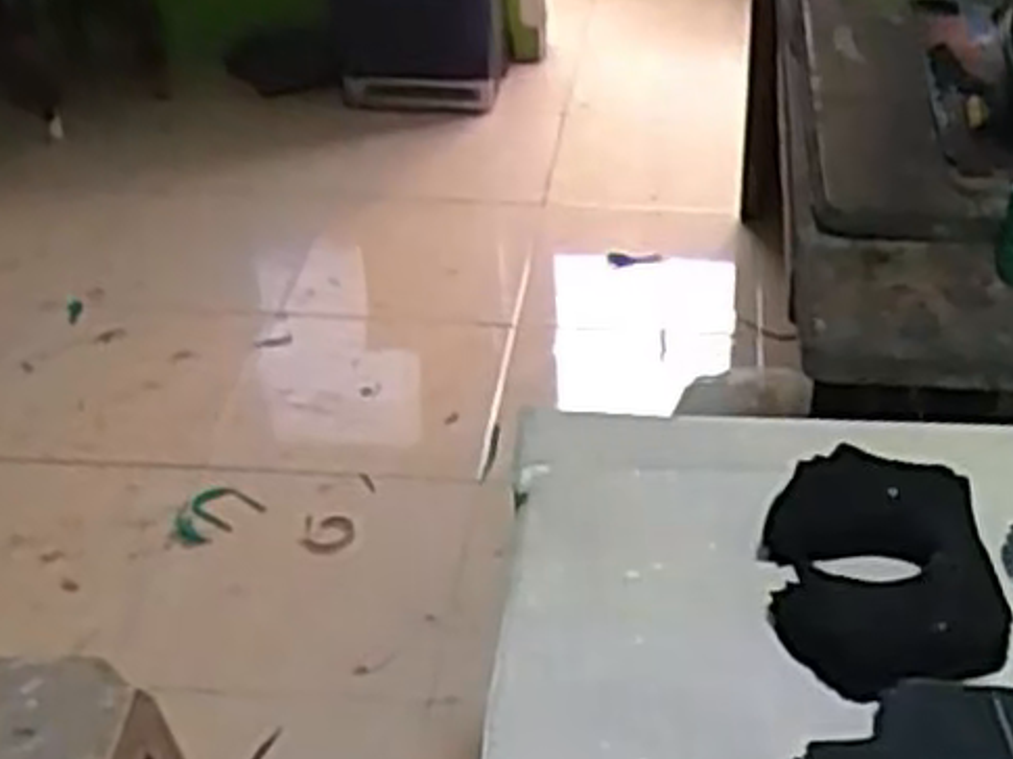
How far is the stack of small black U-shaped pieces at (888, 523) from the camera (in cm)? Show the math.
Edges: (860, 448), (860, 702)
Physical size ~ 14.5 cm
Apparent size = 702 - 448 = 254 px
Focal length ~ 1420 px
Depth = focal length * physical size / apparent size = 1420 * 14.5 / 254 = 81.1 cm
